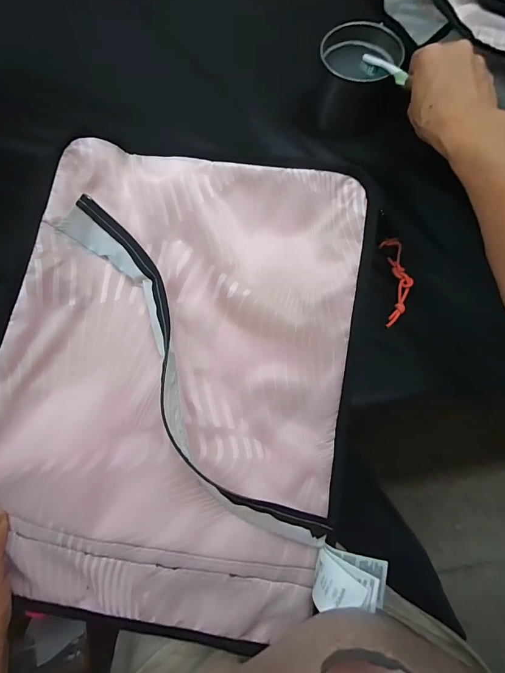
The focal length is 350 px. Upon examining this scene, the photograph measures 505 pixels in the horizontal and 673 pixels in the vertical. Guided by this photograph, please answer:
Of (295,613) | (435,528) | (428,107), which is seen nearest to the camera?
(428,107)

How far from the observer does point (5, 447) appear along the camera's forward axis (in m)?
0.318

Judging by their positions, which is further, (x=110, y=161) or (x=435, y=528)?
(x=435, y=528)

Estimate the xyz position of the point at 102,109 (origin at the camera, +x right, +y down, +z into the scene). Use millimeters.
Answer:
(-245, -369, 530)

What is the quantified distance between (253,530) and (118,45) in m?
0.738

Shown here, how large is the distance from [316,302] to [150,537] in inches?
11.01

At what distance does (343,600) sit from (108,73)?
0.768 m

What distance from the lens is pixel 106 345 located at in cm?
36.8

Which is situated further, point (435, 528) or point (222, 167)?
point (435, 528)

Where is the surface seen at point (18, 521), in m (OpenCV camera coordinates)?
(-0.227, 0.178, 0.333)

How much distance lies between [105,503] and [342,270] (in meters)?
0.327

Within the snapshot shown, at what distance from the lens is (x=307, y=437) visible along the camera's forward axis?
37.0 centimetres

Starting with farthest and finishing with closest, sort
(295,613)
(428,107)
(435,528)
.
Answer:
(435,528), (295,613), (428,107)

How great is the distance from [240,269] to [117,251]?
0.459ft

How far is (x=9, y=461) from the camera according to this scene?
316 mm

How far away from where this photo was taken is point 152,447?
1.169ft

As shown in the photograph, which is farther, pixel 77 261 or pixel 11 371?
pixel 77 261

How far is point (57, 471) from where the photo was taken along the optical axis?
324 mm

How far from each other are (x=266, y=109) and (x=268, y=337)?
36.5cm

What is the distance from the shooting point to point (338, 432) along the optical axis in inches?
14.95

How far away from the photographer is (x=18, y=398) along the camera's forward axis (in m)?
0.327

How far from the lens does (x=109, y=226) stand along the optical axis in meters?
0.371

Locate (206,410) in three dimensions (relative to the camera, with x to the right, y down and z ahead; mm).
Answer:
(-51, 78, 373)
